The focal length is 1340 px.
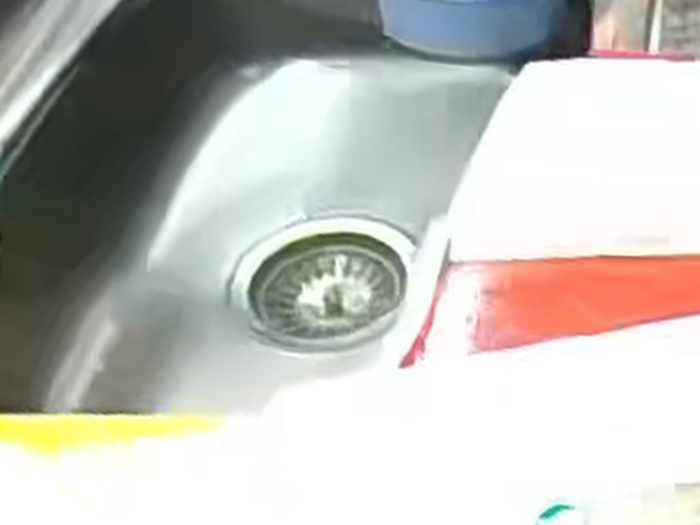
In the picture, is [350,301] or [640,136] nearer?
[640,136]

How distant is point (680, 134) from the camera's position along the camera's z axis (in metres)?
0.60

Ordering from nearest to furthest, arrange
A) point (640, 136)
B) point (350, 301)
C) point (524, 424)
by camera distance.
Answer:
point (524, 424)
point (640, 136)
point (350, 301)

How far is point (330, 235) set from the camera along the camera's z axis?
0.73 meters

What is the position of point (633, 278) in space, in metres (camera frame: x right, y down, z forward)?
(0.114, 0.006, 0.533)

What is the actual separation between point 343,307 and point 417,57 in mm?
163

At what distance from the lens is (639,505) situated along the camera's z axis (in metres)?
0.43

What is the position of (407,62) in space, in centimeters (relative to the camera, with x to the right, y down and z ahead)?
(3.5, -11.8, 81.3)

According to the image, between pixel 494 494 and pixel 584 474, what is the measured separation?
0.102 ft

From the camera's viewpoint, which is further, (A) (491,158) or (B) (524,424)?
(A) (491,158)

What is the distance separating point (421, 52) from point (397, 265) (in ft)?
0.44

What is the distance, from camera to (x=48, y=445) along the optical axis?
510mm

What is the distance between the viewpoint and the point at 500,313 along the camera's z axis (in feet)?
1.75

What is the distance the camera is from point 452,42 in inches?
30.40

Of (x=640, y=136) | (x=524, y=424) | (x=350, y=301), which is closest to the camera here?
(x=524, y=424)

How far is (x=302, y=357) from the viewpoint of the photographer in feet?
2.20

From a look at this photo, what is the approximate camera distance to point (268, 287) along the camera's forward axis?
71.8 centimetres

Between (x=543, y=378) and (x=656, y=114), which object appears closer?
(x=543, y=378)

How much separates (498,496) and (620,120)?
0.24 metres

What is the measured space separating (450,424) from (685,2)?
0.36 meters

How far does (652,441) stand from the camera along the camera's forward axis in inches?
17.80

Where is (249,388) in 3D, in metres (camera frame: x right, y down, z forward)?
(-0.049, 0.063, 0.682)

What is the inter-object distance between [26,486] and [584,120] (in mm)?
301
